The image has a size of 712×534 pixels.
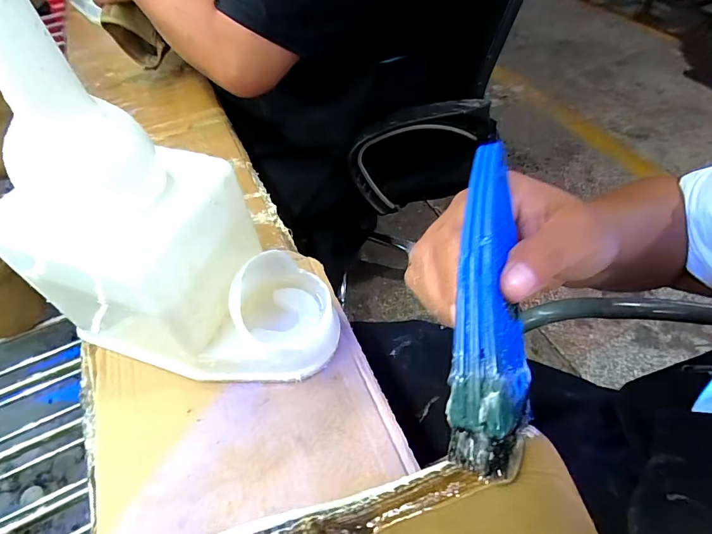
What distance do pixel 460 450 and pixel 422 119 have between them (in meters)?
0.681

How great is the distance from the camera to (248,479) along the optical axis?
12.31 inches

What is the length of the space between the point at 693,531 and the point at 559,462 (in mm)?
117

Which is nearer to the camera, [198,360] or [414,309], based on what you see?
[198,360]

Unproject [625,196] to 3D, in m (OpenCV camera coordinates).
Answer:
(0.229, -0.060, 0.332)

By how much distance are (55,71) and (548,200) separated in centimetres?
28.4

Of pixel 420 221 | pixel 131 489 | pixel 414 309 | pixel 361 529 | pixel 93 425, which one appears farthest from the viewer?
pixel 420 221

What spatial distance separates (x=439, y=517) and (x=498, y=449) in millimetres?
34

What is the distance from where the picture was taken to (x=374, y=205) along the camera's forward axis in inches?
34.04

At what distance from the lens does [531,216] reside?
194 millimetres

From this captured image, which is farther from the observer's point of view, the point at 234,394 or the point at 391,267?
the point at 391,267

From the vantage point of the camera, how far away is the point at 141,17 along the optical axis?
58.3 centimetres

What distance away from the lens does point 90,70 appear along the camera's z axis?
748 mm

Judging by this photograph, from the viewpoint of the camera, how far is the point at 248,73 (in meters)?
0.515

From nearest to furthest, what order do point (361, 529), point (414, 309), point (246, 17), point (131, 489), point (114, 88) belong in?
point (361, 529), point (131, 489), point (246, 17), point (114, 88), point (414, 309)

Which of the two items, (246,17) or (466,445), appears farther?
(246,17)

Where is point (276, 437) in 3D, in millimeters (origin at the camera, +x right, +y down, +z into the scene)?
(-68, 145, 332)

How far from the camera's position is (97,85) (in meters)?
0.715

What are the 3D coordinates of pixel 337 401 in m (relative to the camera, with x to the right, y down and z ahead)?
(-0.017, 0.120, 0.350)

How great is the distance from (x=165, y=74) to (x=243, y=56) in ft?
1.043

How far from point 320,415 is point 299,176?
51.0 centimetres

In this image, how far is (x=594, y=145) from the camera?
182.5cm

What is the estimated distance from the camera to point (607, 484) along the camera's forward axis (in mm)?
335
